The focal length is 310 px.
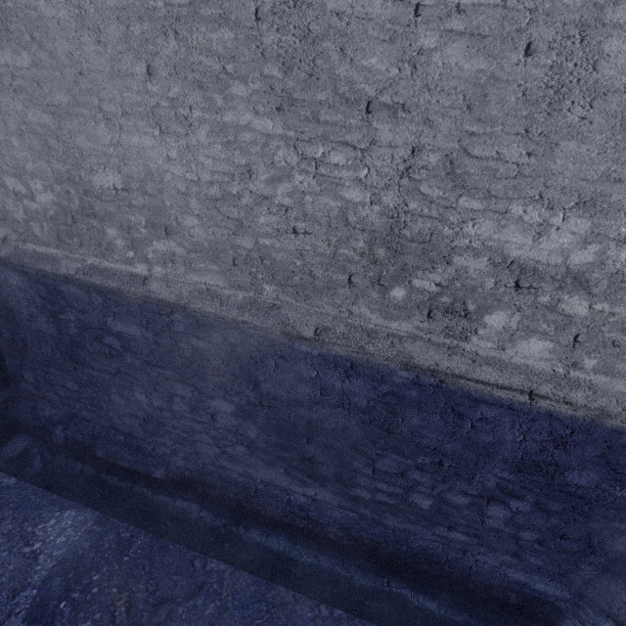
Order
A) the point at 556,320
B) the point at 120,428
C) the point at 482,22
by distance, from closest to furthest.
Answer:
the point at 482,22, the point at 556,320, the point at 120,428

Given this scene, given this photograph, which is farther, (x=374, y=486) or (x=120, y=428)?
(x=120, y=428)

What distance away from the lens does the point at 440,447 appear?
8.41 feet

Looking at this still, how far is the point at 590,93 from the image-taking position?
1.73m

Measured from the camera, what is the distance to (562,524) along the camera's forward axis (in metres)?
2.59

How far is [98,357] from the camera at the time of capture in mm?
3188

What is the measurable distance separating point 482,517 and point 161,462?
3256 millimetres

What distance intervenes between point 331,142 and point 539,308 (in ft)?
6.02

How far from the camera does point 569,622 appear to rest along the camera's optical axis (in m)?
2.77

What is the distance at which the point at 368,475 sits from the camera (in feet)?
9.53

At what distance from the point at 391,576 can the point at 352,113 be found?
4.12 m

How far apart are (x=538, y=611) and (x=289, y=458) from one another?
2.72 metres

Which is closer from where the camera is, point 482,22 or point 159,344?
point 482,22

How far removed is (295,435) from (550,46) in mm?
3211

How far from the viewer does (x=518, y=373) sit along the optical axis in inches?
90.6

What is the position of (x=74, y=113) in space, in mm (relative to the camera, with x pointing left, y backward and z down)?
(1914, -2516, -1600)

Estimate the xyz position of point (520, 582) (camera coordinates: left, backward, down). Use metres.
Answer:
(-1.93, -2.91, 2.51)

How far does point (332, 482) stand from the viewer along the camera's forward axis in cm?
307

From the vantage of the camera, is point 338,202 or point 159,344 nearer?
point 338,202

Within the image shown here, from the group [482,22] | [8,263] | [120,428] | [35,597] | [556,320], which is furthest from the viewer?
[120,428]

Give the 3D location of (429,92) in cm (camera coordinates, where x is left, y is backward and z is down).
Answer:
(-71, -190, -134)

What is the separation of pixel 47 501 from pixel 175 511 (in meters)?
1.33

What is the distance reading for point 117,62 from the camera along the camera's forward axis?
7.52 ft
